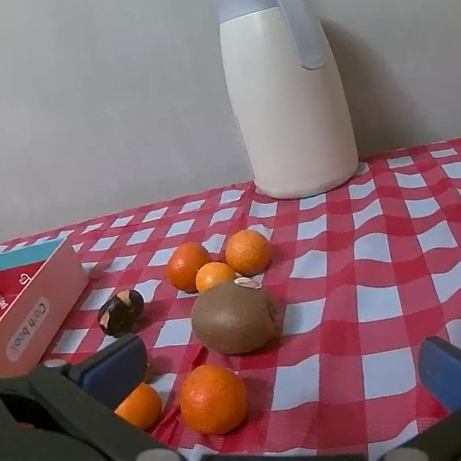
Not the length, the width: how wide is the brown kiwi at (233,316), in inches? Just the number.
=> 2.2
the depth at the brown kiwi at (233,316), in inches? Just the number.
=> 10.2
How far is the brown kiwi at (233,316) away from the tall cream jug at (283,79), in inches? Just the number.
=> 10.2
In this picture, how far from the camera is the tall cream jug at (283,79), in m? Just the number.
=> 0.408
